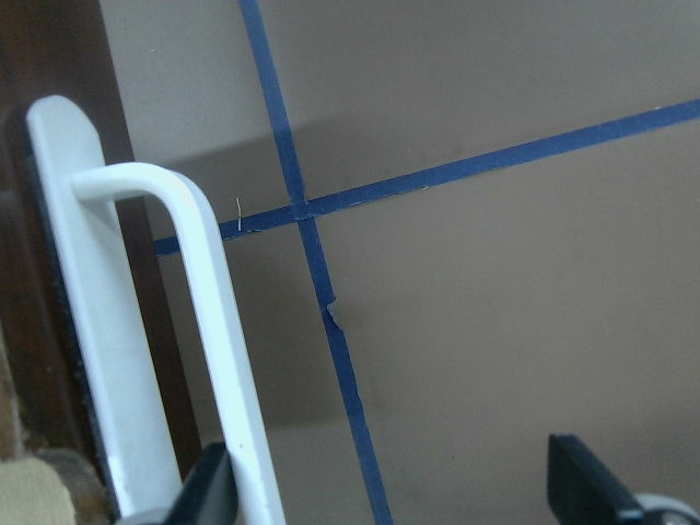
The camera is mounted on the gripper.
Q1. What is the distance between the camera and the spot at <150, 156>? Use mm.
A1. The camera is 294 millimeters from the spot at <150, 156>.

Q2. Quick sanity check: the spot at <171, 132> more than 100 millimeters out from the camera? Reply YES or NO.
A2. YES

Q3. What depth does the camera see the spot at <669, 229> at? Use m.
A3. About 0.267 meters from the camera.

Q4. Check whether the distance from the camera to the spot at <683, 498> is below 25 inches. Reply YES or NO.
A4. YES

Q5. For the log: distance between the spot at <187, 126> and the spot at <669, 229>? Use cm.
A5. My estimate is 27.1 centimeters.

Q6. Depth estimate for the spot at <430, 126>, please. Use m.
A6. Its depth is about 0.277 meters.

